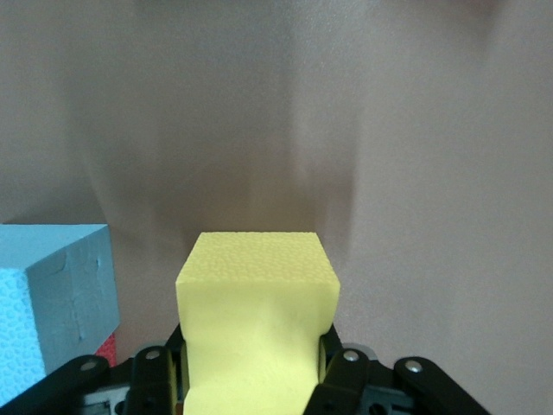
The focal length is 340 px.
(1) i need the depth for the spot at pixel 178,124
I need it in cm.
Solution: ~17 centimetres
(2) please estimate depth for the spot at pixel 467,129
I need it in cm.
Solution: ~17 centimetres
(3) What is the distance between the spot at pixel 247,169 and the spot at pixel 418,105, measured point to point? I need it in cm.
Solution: ~9 centimetres
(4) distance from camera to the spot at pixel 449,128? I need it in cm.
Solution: ~17 centimetres
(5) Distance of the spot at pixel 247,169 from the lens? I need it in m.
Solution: ~0.17 metres
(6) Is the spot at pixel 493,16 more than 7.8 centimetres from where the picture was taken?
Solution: Yes
